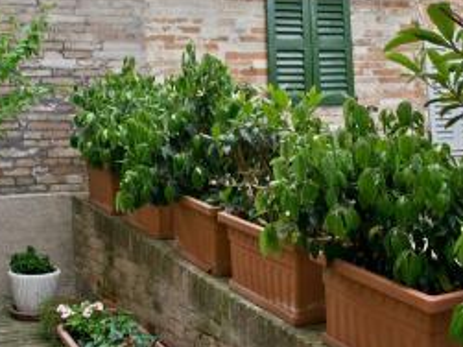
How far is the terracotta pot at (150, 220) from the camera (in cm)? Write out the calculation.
Edges: (126, 219), (173, 219)
Actual size ≈ 30.0 cm
Size in the image = 173 - 126 = 47 px
Focal length ≈ 860 px
Distance from the camera = focal length * actual size / size in the image = 860 * 30.0 / 47 = 548.9 cm
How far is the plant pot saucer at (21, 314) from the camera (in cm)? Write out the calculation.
Edges: (8, 308), (38, 319)
Actual size ≈ 26.1 cm
Size in the image = sqrt((38 - 8)^2 + (319 - 308)^2) = 32 px
Distance from the camera = focal length * actual size / size in the image = 860 * 26.1 / 32 = 701.4 cm
